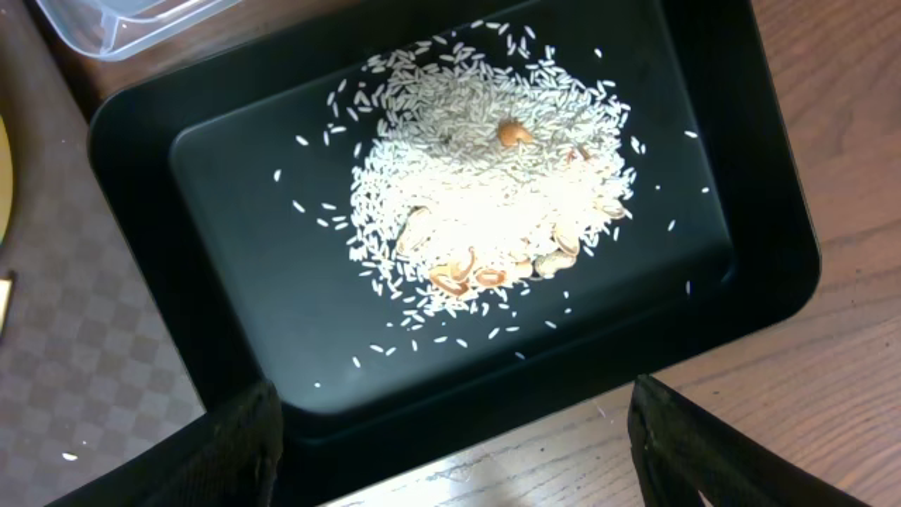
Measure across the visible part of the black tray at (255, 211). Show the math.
Actual size ≈ 27.0 cm
Edge pixels: (164, 319), (770, 82)
Apparent size = √((770 − 164)² + (319 − 82)²) = 651 px
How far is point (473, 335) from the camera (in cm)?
23.1
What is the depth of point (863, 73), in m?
0.235
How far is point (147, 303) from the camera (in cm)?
21.8
